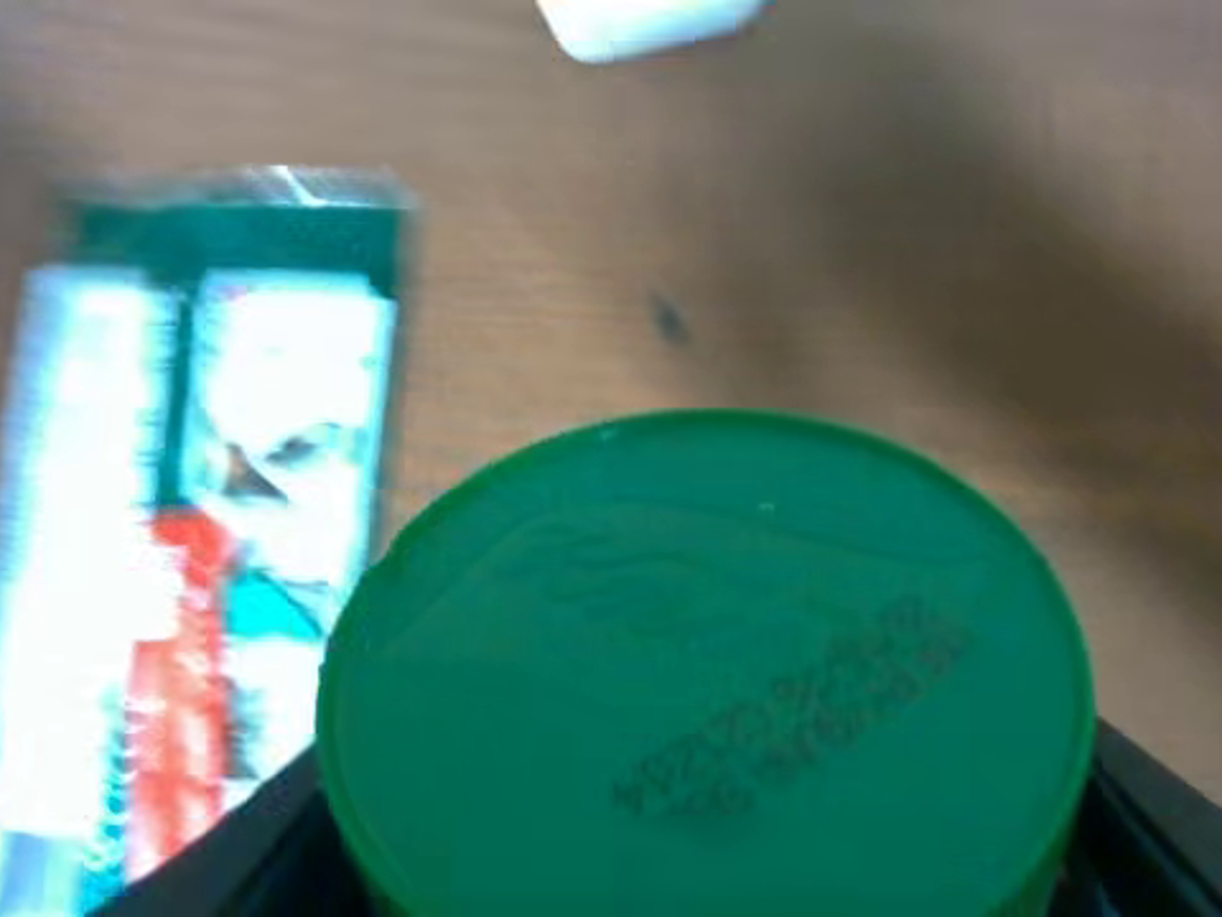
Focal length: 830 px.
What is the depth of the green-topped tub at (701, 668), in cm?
7.0
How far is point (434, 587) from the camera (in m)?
0.075
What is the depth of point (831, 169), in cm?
33.2
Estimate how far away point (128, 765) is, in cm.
27.6
